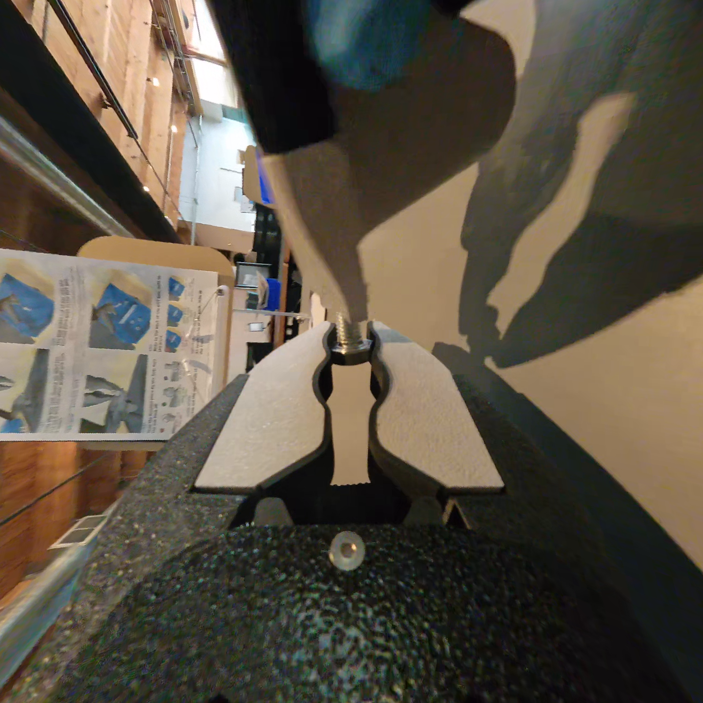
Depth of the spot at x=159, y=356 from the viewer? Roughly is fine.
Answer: about 19 in
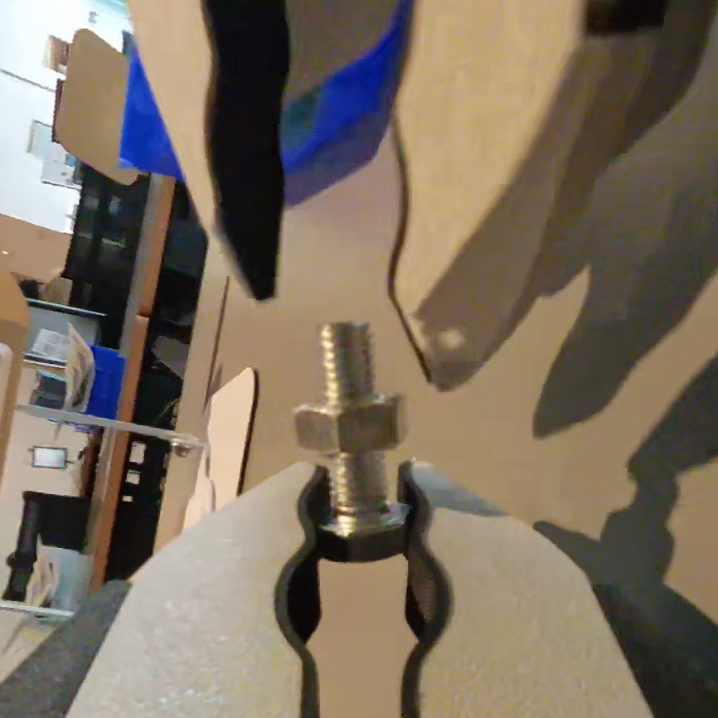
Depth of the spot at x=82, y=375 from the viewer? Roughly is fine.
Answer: about 77 in
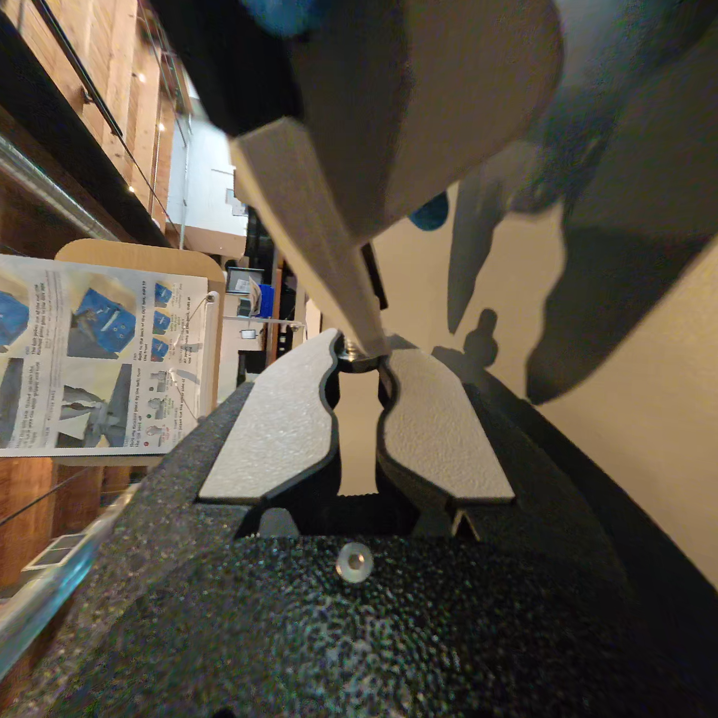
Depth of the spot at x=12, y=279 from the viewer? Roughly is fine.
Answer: about 17 in
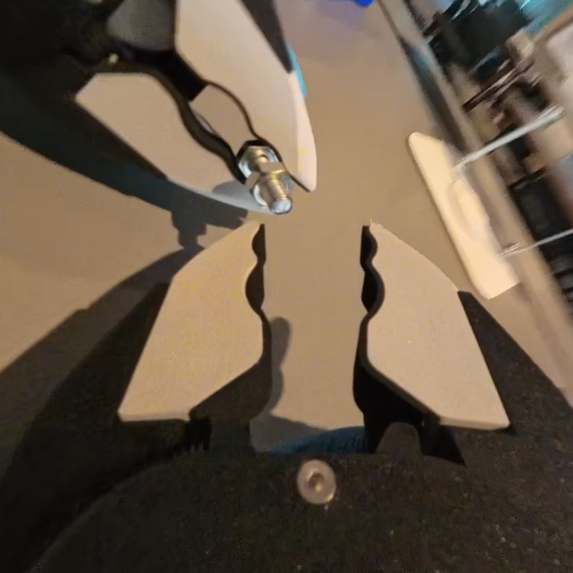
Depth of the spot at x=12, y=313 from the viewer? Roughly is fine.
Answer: about 5 in
